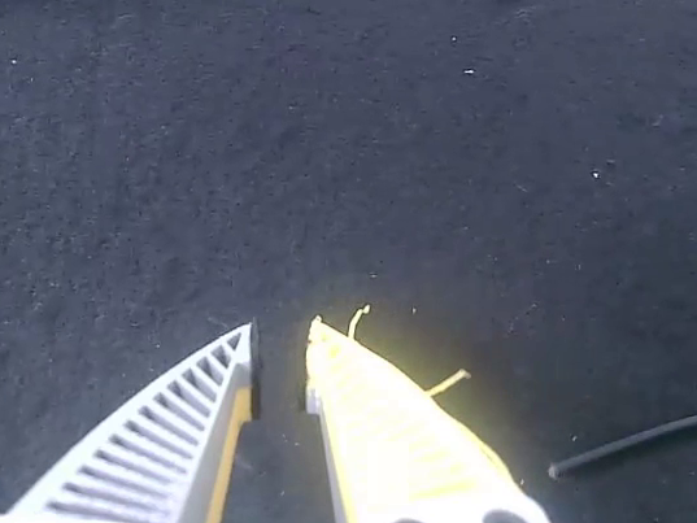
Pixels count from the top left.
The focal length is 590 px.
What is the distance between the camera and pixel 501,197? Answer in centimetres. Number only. 21.3
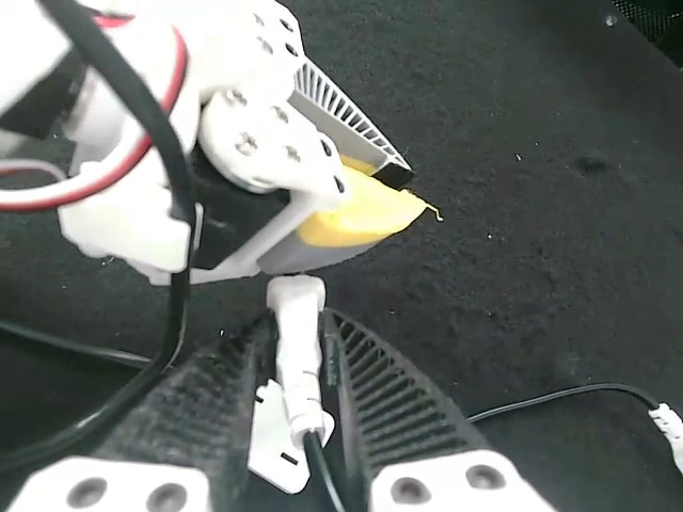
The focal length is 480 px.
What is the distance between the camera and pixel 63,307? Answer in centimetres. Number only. 19.6
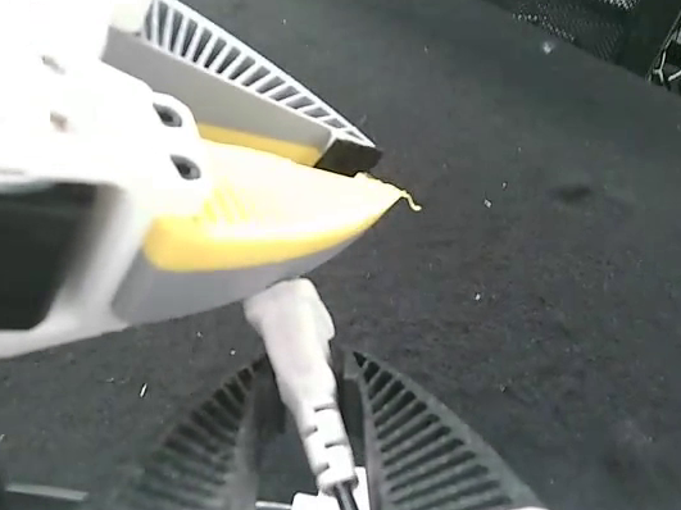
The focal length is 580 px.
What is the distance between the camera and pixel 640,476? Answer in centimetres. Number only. 20.6
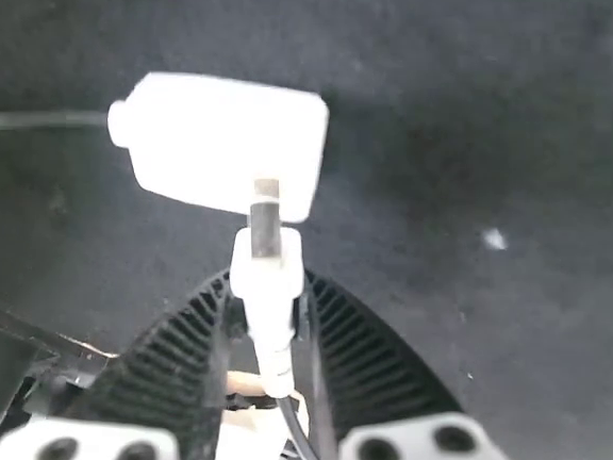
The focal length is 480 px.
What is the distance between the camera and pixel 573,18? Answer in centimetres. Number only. 9.9
